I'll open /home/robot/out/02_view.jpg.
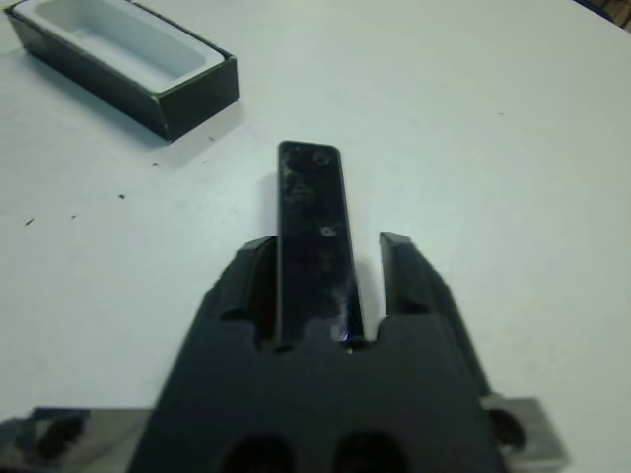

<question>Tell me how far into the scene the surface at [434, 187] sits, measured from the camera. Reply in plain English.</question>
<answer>The distance between the lens and the surface at [434, 187] is 6.0 in.</answer>
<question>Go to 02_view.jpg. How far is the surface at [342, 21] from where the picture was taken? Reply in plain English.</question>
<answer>The distance between the lens and the surface at [342, 21] is 8.7 in.</answer>
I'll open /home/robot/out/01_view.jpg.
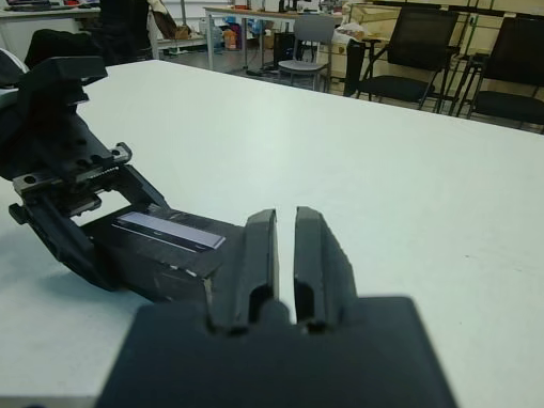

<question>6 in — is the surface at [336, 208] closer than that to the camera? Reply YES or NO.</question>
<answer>NO.</answer>
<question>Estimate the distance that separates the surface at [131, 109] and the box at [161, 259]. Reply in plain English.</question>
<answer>The distance from the surface at [131, 109] to the box at [161, 259] is 17.7 in.</answer>
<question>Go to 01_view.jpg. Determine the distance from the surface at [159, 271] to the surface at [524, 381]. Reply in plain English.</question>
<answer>The direct distance between the surface at [159, 271] and the surface at [524, 381] works out to 8.5 in.</answer>
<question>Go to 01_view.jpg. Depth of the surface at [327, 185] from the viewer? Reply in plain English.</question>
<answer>The distance from the camera to the surface at [327, 185] is 13.7 in.</answer>
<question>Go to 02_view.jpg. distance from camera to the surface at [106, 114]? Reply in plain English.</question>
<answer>The camera's distance to the surface at [106, 114] comes out to 5.2 in.</answer>
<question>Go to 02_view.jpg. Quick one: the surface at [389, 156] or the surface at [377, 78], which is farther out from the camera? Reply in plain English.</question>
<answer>Seen from the camera, of the surface at [377, 78] and the surface at [389, 156] the further one is the surface at [377, 78].</answer>
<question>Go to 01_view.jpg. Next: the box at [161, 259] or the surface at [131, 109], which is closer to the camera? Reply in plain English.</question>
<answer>Of the two, the box at [161, 259] and the surface at [131, 109], the one nearest the camera is the box at [161, 259].</answer>
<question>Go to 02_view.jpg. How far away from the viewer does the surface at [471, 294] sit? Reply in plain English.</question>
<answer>Judging by eye, the surface at [471, 294] is 5.0 in from the camera.</answer>
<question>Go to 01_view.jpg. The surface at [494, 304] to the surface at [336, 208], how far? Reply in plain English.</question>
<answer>The segment joining the surface at [494, 304] and the surface at [336, 208] has a length of 5.9 in.</answer>
